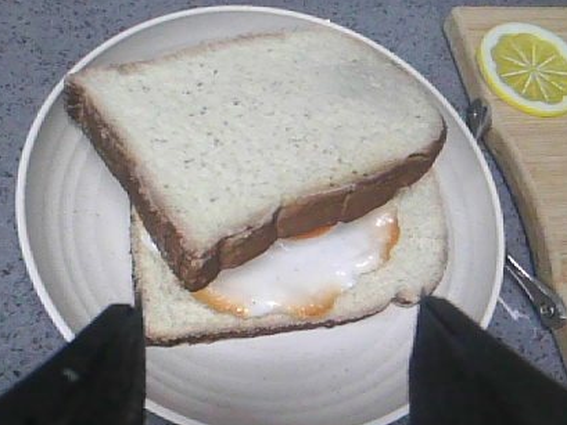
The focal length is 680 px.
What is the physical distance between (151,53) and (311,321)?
0.145m

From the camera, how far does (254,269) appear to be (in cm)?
26.4

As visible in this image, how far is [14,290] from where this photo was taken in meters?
0.265

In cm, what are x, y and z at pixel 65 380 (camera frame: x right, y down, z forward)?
(-2.8, 2.1, 8.7)

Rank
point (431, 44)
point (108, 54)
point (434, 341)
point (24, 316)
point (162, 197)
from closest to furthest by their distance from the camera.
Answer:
point (434, 341)
point (162, 197)
point (24, 316)
point (108, 54)
point (431, 44)

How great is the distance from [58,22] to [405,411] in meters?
0.240

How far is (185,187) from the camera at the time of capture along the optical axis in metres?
0.244

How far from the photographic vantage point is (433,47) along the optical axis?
0.375m

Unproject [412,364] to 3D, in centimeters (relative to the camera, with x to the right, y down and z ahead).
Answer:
(2.2, 2.6, 11.6)

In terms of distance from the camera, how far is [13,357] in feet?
0.833

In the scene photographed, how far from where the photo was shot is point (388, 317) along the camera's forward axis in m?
0.290

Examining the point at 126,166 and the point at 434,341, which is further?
the point at 126,166

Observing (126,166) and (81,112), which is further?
(81,112)

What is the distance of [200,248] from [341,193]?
0.062 m

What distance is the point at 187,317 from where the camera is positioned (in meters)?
0.256

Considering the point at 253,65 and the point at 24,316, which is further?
the point at 253,65

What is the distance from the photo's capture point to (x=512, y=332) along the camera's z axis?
0.981ft

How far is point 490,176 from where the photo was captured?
30.5cm

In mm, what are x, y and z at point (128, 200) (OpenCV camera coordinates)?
(-66, -5, 289)

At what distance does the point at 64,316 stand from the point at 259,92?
0.390ft

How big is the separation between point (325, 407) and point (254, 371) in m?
0.030

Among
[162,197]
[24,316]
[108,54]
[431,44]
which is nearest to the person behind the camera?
[162,197]
